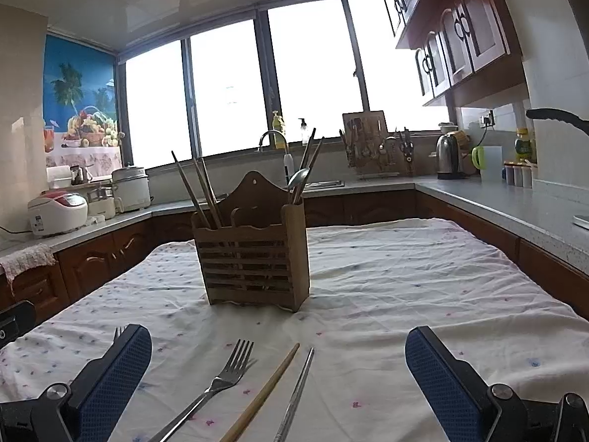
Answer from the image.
Width of the wooden utensil holder greater than 10 centimeters? (yes/no) Yes
Tell me the distance from the camera to the white flowered cloth. [centimeters] Digits only. 37.1
The wooden chopstick near x=230, y=433 is how far from the camera (centimeters)? Digits only. 19.2
Is the wooden utensil holder nearer the camera than the fork, or is it the reverse? fork
Tell me how far into the scene the metal chopstick near x=280, y=433 sits, measured from the camera. [centimeters] Digits only. 19.2
